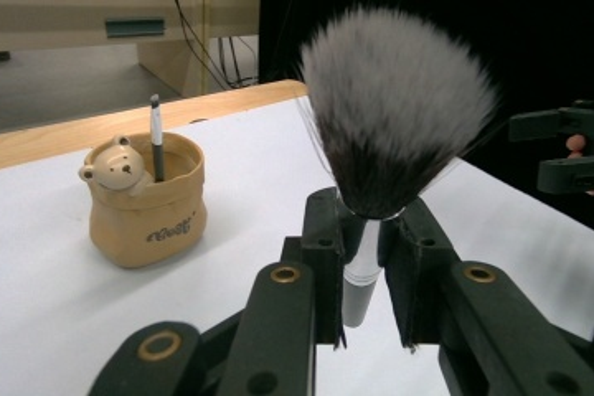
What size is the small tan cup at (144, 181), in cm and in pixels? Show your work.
Physical span ≈ 9.9 cm
Endpoints: (137, 134), (156, 261)
Apparent span = √((156 − 137)² + (261 − 134)²) = 128 px
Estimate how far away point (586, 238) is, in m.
0.428
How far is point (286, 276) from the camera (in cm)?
7.2
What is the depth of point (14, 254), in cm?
25.9
